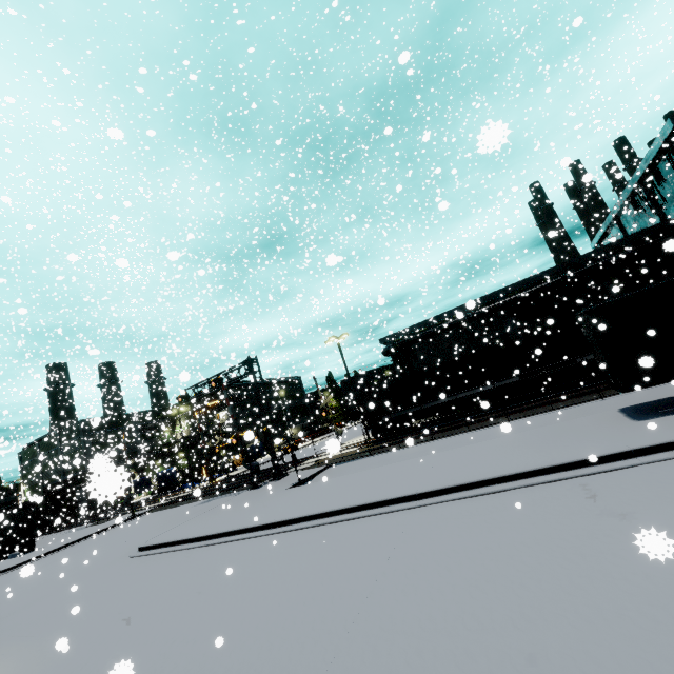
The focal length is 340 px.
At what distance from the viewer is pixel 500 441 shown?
13.2 m

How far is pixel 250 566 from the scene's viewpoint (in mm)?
9312

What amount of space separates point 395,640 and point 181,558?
10746mm

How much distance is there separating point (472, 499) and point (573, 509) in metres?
2.64

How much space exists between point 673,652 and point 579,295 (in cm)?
3137

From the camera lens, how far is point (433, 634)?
453cm

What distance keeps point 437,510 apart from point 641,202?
1703 inches

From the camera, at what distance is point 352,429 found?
2442 inches

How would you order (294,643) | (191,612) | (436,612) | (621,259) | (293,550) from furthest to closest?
(621,259), (293,550), (191,612), (294,643), (436,612)

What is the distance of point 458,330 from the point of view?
40969mm

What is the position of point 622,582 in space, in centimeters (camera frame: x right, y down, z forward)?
(371, 319, 438)

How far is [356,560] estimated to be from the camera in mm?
7512

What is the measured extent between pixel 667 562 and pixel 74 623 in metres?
13.5

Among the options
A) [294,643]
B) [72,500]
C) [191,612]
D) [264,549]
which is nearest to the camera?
[294,643]

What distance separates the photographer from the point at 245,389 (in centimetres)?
6706

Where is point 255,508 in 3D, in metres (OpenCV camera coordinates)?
(-3.83, 8.02, 15.80)

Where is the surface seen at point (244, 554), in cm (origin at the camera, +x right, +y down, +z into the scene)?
(-286, 675, 1045)

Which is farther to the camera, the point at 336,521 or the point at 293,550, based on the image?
the point at 336,521

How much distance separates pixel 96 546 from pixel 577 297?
40.4m

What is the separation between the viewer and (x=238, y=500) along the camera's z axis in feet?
64.6

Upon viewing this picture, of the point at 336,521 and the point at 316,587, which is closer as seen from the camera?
the point at 316,587

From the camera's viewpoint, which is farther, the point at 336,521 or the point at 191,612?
the point at 336,521

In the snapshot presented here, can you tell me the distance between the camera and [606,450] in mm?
8461
